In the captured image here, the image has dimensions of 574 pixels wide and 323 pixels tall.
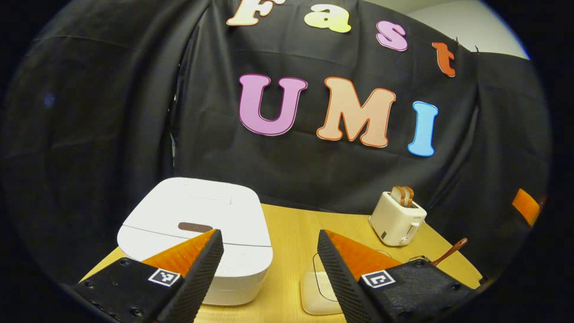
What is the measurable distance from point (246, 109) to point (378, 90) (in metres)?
0.572

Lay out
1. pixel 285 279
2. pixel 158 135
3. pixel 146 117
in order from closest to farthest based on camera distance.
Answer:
pixel 285 279 < pixel 146 117 < pixel 158 135

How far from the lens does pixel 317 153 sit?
77.4 centimetres

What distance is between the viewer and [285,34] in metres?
0.650

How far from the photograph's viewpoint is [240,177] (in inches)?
31.80

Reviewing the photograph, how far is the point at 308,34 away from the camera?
2.102ft

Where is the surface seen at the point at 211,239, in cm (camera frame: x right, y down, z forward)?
(-5.4, 6.6, 11.9)

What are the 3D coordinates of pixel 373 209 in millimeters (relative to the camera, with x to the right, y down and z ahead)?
(407, 257, 785)

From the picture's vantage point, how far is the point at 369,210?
0.791 meters

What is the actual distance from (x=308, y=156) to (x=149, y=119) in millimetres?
687

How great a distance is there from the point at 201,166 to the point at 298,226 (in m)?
0.511

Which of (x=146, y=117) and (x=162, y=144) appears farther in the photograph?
(x=162, y=144)

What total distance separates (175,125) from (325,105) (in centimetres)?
65.0

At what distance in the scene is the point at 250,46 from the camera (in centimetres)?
67.5

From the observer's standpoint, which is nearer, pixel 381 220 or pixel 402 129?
pixel 381 220

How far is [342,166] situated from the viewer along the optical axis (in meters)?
0.776

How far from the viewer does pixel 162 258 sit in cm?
8.0

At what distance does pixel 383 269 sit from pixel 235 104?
79.8 centimetres

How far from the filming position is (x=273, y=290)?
1.056 feet

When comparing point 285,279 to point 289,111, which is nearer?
point 285,279

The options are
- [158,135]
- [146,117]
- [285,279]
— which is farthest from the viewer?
[158,135]

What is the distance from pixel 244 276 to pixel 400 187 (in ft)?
1.968

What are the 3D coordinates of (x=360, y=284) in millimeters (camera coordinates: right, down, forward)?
(38, 70, 69)
